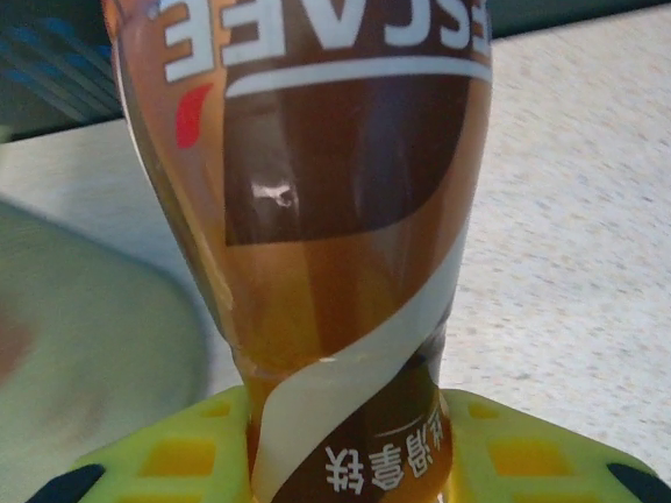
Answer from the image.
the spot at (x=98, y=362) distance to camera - 10.7 inches.
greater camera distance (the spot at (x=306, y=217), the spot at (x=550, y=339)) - The spot at (x=550, y=339).
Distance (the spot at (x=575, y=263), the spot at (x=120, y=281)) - 12.7 inches.
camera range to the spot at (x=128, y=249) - 18.0 inches.
